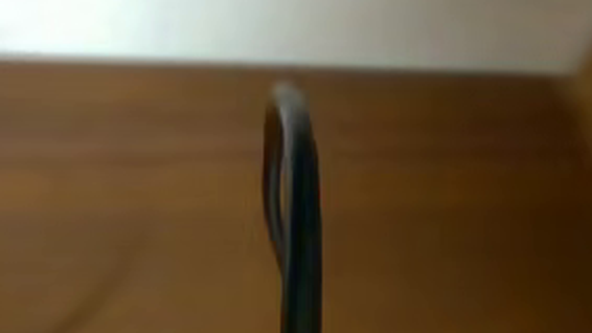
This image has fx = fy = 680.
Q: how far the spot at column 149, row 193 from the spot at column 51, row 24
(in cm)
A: 15.8
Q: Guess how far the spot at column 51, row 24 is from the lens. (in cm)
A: 54.0
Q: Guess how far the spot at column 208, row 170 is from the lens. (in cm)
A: 55.1
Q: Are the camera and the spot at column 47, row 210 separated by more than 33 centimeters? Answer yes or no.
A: yes
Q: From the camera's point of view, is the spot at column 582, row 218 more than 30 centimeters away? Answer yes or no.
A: yes
